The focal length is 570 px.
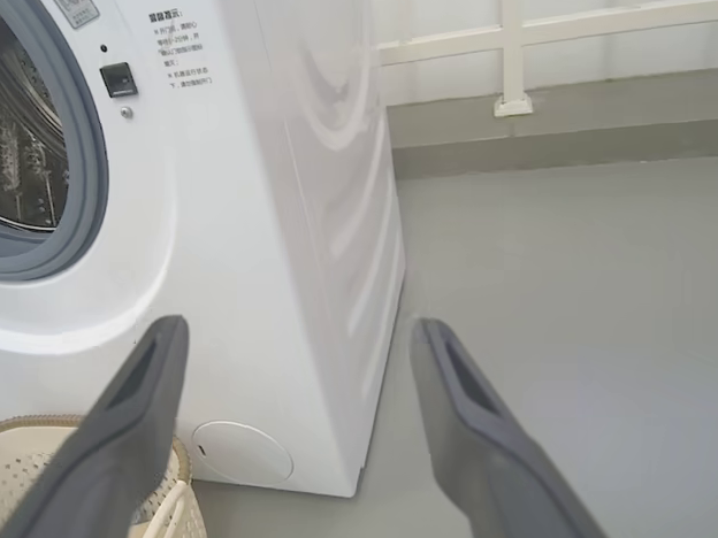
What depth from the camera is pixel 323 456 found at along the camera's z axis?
1.814 feet

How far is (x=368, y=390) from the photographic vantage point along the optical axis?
0.655 meters

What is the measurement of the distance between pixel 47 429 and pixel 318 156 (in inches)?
16.67

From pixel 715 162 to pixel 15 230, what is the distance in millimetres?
1125

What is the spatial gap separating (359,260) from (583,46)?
0.936m

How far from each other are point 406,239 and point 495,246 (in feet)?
0.507

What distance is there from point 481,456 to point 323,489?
1.799 ft

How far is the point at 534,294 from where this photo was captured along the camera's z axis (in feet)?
2.809

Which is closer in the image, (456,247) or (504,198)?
(456,247)

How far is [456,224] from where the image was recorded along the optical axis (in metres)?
1.053

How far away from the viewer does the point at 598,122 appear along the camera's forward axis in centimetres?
114.7

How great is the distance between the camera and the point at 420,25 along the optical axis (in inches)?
48.92

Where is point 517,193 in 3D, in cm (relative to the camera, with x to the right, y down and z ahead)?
(28.9, -14.0, 111.2)

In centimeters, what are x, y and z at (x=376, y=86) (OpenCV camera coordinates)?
(1.9, -23.3, 73.9)

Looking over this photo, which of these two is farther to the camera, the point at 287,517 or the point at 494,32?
the point at 494,32

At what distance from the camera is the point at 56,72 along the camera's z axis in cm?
38.1

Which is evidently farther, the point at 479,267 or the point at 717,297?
the point at 479,267

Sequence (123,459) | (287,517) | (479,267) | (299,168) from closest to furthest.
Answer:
1. (123,459)
2. (299,168)
3. (287,517)
4. (479,267)

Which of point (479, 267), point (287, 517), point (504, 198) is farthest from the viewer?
point (504, 198)

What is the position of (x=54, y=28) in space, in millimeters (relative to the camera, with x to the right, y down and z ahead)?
(-209, -166, 367)

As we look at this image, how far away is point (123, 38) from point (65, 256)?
219 mm

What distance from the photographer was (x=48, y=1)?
0.357 metres

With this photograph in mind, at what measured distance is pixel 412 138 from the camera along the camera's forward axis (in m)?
1.239
